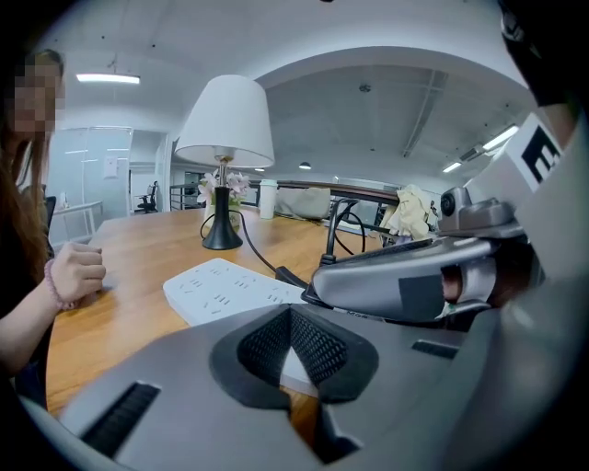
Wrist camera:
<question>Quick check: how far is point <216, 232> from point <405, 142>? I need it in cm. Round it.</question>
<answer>542 cm.</answer>
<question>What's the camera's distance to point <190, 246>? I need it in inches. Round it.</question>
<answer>11 in.</answer>
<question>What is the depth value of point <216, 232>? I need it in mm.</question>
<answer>292 mm.</answer>
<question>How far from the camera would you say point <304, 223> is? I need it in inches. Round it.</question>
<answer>27 in.</answer>
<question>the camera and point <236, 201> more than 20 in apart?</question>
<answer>No.</answer>
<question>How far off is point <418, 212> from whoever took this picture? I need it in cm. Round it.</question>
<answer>58 cm.</answer>
